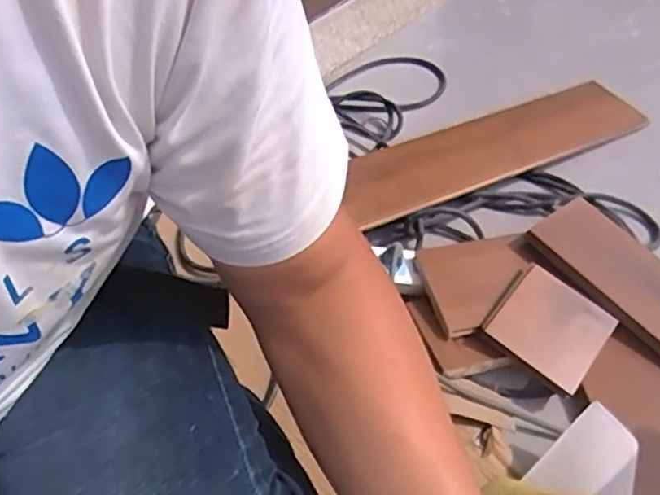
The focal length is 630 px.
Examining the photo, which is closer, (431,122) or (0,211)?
(0,211)

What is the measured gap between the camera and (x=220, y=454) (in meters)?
0.348

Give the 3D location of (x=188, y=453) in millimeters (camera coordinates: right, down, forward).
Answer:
(-76, 110, 335)

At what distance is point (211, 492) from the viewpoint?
1.060 ft

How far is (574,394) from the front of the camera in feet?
2.449

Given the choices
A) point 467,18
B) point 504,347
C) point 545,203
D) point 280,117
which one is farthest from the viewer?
point 467,18

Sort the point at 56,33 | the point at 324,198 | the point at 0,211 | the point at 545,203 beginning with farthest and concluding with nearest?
the point at 545,203 > the point at 324,198 > the point at 0,211 > the point at 56,33

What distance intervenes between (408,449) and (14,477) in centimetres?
22.2

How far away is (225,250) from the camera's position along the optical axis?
0.335 meters

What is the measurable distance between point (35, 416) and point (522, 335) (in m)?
0.577

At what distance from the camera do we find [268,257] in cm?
34.1

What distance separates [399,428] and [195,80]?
0.727ft

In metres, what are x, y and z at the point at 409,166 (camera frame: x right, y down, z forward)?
(0.118, -0.121, 0.945)

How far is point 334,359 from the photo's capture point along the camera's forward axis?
380 mm

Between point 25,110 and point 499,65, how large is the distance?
45.01 inches

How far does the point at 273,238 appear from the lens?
33.0 centimetres

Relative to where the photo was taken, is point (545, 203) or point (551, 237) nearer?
point (551, 237)

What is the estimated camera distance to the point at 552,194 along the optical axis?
981 mm

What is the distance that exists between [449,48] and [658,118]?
402 mm

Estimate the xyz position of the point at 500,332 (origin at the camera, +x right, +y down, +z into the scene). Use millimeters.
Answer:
(202, 101, 762)

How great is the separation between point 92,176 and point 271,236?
0.102 metres

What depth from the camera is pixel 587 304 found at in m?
0.795

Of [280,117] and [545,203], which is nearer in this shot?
[280,117]
